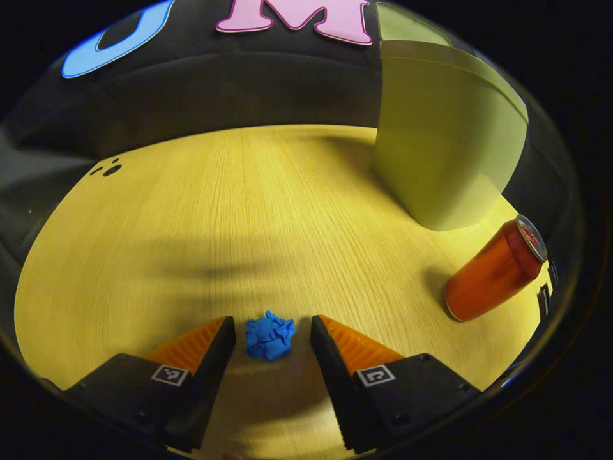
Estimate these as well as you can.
the crumpled paper near (270, 337) to the spot at (321, 86) straight line - 20.6 in
the desk near (149, 243) z distance from camera - 6.6 in
range to the crumpled paper near (270, 337) - 4.6 in
sensor-to-spot at (134, 140) distance - 12.6 in
Euclidean the spot at (270, 239)–the desk near (149, 243) - 5.2 in
depth to the spot at (394, 122) - 9.1 in
